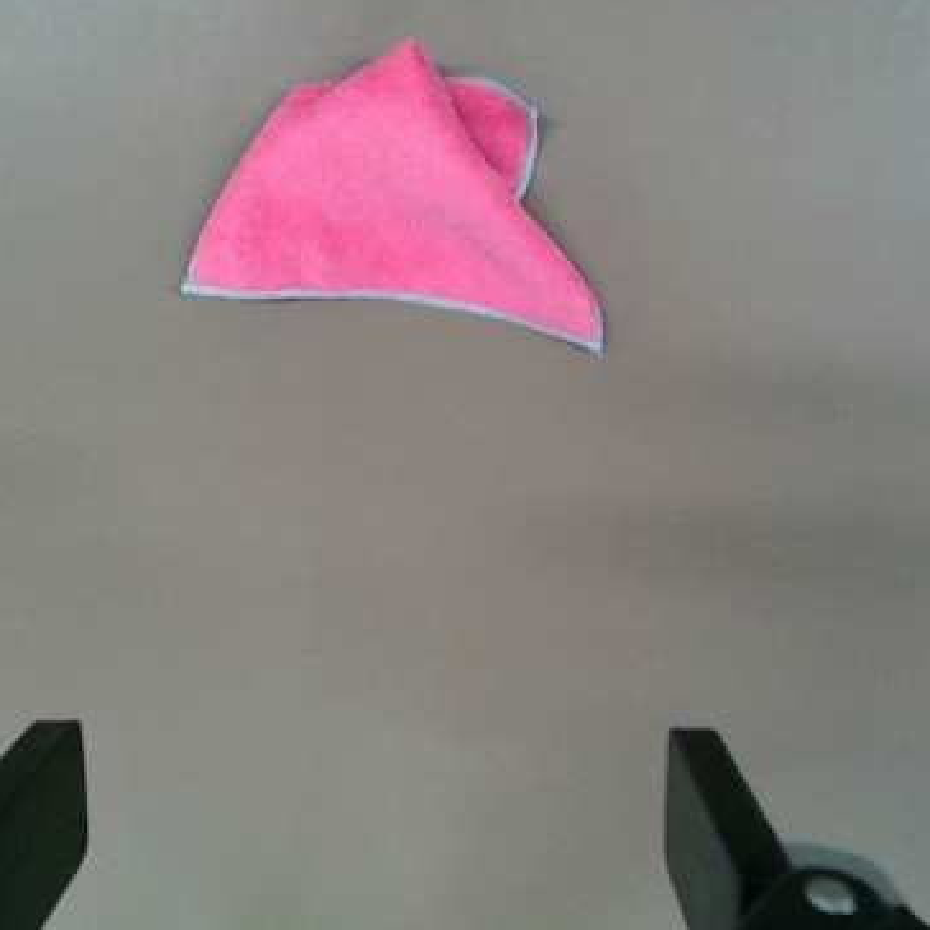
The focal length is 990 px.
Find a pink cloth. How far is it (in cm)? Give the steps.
Location: (379, 190)
Opposite edges: (395, 299), (428, 58)
Size in pixels = sqrt((428 - 395)^2 + (299 - 58)^2) = 243 px
Actual size: about 12.6 cm
Distance from the camera = focal length * actual size / size in pixels = 990 * 12.6 / 243 = 51.3 cm
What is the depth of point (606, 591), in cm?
58.5
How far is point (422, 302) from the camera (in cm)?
54.0
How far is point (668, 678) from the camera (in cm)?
60.0
